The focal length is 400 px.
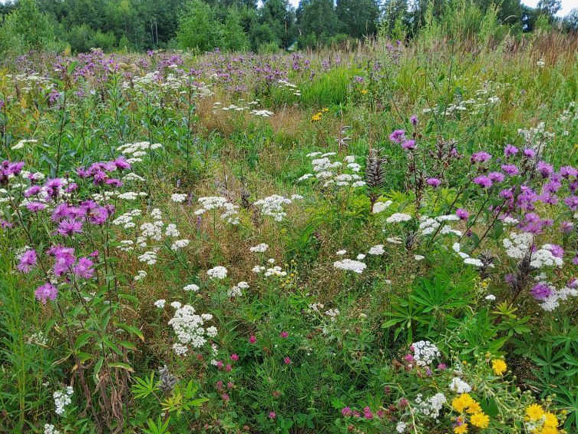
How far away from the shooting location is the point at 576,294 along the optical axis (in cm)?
217

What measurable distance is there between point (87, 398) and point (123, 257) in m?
1.24

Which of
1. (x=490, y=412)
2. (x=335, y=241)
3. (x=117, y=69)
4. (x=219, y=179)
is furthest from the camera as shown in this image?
(x=117, y=69)

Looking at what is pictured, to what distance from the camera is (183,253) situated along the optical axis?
296 cm

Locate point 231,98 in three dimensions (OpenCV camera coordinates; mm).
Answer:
(-1065, -2164, 7340)

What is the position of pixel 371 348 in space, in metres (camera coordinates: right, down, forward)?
(0.47, 0.75, 2.35)

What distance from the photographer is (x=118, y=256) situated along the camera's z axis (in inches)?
120

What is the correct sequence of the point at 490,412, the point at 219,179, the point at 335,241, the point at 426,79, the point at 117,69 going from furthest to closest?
1. the point at 426,79
2. the point at 117,69
3. the point at 219,179
4. the point at 335,241
5. the point at 490,412

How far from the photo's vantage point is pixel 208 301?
8.40 ft

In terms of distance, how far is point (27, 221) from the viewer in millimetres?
2933

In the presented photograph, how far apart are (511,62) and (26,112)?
25.8 ft

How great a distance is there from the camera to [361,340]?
2.07 m

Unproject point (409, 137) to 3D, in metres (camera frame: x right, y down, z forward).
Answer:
(1.19, -0.79, 4.14)

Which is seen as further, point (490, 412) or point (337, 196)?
point (337, 196)

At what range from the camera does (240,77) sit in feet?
26.7

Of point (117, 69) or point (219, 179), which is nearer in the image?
point (219, 179)

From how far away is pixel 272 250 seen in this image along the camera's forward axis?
9.95 feet

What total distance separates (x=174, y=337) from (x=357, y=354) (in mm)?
1030

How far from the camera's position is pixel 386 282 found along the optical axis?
2.31 meters

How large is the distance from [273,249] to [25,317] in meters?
1.68

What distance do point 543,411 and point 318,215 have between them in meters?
1.82

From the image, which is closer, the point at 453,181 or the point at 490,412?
the point at 490,412

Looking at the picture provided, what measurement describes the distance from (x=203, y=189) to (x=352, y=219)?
4.84ft
